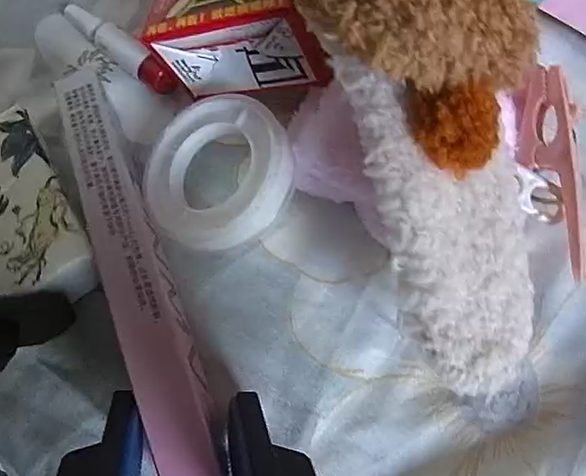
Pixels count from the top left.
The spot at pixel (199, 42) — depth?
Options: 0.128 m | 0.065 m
0.128 m

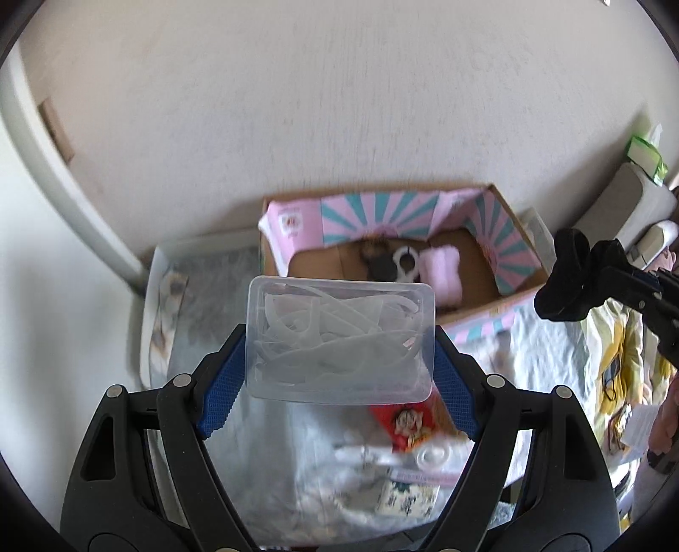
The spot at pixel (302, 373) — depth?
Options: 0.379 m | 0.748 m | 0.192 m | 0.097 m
0.097 m

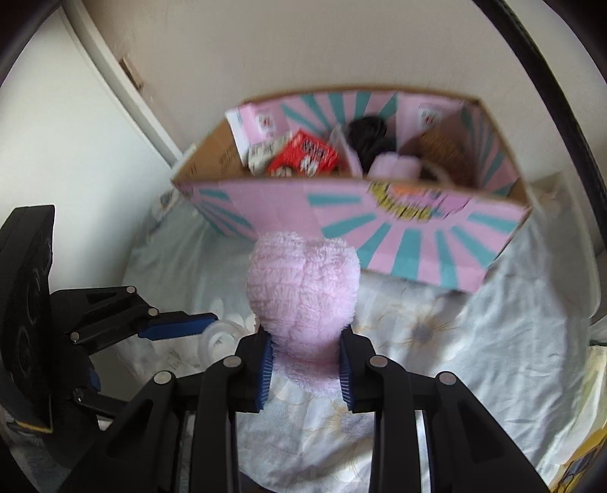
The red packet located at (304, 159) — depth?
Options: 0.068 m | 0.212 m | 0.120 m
0.212 m

